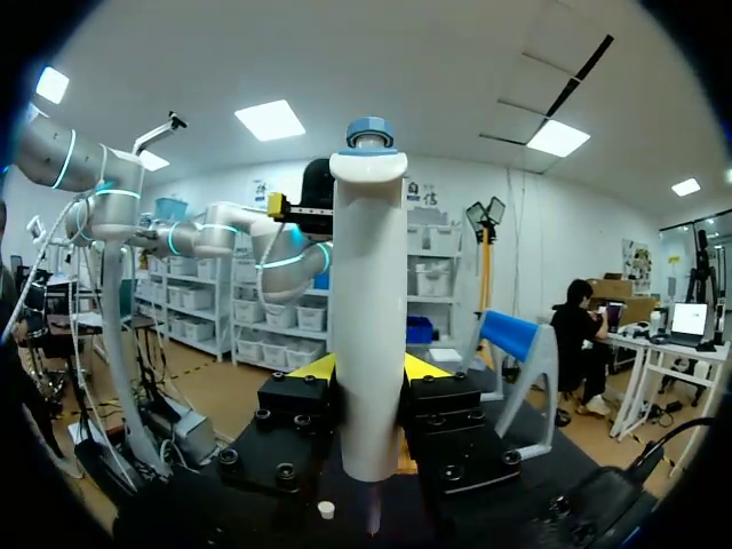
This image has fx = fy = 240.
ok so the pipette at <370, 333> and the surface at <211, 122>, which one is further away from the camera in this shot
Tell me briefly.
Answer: That would be the surface at <211, 122>.
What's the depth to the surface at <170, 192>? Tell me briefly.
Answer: Somewhere near 3.16 meters.
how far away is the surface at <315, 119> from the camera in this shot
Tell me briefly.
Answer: It's about 2.08 meters away.
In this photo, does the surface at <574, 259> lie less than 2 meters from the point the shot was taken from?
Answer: No
